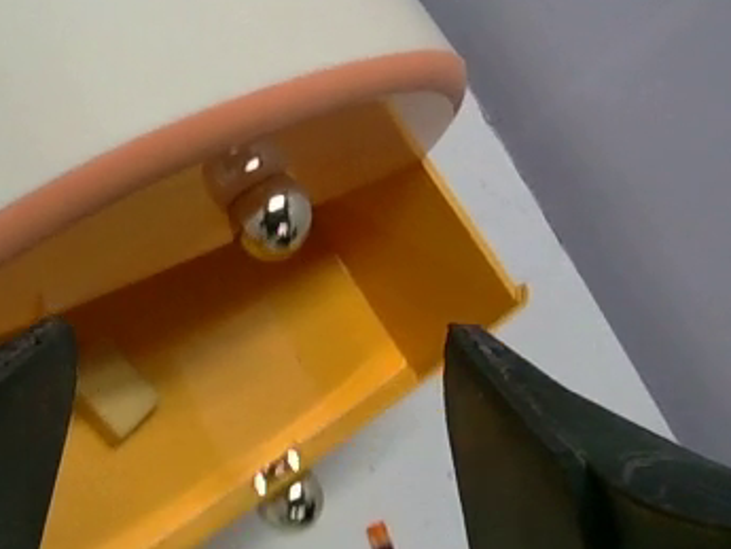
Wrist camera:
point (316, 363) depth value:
34.7 centimeters.
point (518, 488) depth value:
10.5 centimeters.
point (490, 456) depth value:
11.9 centimeters.
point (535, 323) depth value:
56.6 centimeters.
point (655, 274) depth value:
63.0 centimeters.
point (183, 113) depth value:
16.9 centimeters.
